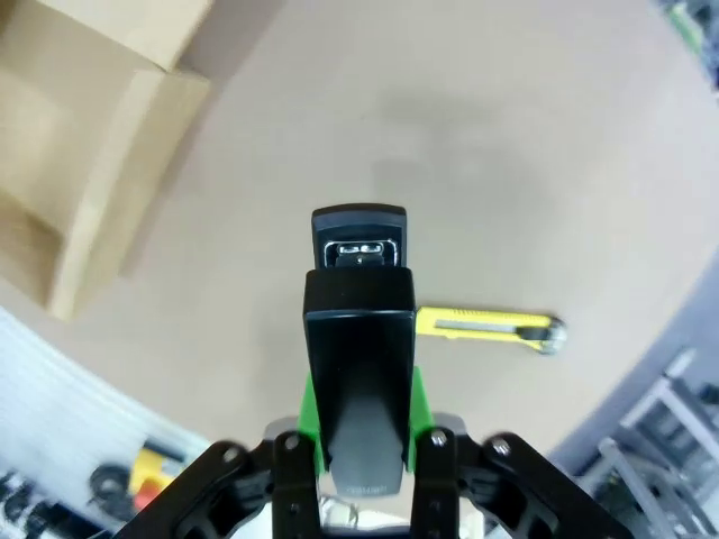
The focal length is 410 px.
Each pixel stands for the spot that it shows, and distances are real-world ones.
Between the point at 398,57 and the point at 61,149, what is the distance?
0.275 m

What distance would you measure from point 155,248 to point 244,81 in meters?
0.147

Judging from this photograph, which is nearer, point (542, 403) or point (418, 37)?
point (418, 37)

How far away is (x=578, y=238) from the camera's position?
31.2 centimetres

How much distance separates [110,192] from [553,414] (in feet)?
1.456

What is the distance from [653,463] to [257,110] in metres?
2.181

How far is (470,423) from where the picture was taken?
1.255 feet

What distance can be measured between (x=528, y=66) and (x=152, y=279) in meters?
0.339

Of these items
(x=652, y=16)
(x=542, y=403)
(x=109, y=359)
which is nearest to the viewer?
(x=652, y=16)

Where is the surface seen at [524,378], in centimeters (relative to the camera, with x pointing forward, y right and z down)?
(36.6, 15.9, 9.8)

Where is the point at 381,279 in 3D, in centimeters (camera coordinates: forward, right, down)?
(10.8, 0.6, 0.0)

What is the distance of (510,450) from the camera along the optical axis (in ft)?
0.338

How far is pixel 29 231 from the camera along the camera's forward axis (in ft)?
0.853

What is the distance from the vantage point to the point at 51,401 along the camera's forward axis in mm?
513

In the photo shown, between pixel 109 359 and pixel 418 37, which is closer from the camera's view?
pixel 418 37

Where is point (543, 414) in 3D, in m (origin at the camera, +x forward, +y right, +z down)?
(0.387, 0.195, 0.146)

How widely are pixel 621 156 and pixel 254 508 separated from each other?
1.158 feet

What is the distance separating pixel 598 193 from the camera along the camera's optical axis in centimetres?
29.7

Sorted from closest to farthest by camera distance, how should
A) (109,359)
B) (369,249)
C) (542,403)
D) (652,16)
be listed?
(369,249), (652,16), (109,359), (542,403)

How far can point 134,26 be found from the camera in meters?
0.162

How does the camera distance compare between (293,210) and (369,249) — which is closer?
(369,249)

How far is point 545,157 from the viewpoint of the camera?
284 millimetres

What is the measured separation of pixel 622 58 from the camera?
0.251 meters
